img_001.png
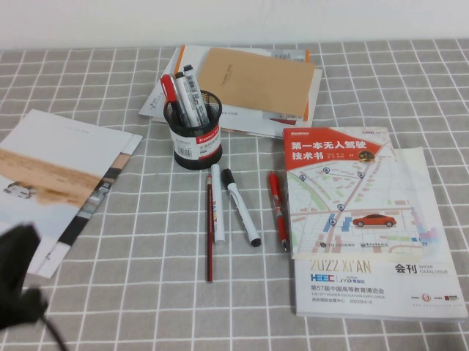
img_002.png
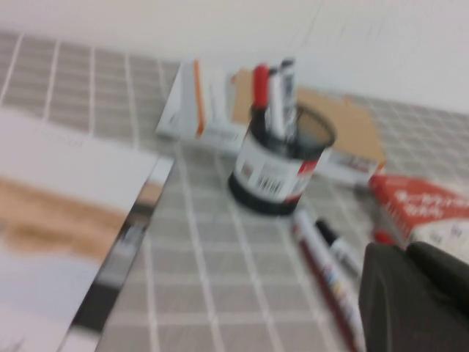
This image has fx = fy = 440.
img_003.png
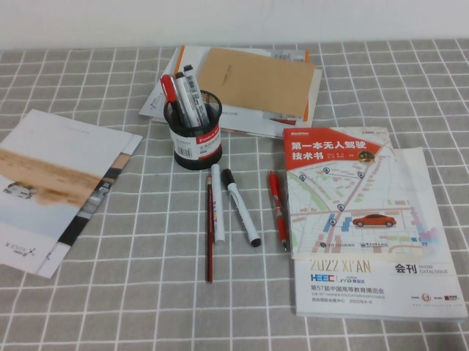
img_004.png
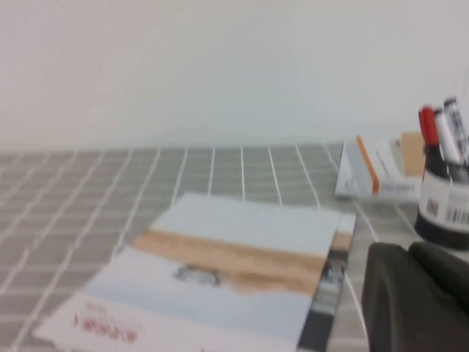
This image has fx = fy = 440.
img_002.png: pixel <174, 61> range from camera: 680 mm
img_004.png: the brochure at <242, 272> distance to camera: 441 mm
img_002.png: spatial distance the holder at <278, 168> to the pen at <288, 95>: 72 mm
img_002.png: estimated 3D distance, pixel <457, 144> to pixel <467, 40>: 186 mm
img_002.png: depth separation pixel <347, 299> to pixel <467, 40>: 377 mm
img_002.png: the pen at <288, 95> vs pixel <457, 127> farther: Pixel <457, 127>
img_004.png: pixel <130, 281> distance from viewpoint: 437 mm
